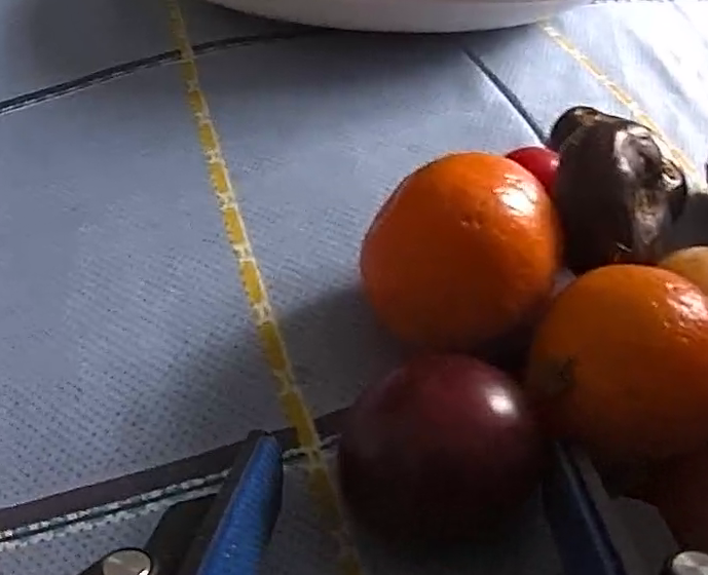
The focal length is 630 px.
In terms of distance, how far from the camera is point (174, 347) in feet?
0.50

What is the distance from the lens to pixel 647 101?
0.23 m

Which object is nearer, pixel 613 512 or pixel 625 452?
pixel 613 512

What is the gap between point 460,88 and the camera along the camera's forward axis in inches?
8.82

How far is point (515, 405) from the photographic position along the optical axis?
110 millimetres

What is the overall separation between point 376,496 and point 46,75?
0.710ft

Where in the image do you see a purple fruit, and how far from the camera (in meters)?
(438, 447), 0.101 meters

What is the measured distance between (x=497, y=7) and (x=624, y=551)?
193 mm

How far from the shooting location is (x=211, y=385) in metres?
0.15

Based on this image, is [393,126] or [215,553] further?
[393,126]

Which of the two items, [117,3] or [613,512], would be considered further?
[117,3]

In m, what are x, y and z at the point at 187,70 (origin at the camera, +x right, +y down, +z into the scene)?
(-0.064, -0.082, 0.226)

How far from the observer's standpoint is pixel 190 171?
0.19 m

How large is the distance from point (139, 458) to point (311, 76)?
0.15 m

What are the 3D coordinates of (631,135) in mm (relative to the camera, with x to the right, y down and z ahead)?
(68, -38, 143)

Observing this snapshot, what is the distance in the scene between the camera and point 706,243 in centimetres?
18.1

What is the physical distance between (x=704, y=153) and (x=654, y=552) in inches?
7.34

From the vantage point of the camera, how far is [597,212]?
0.13 meters
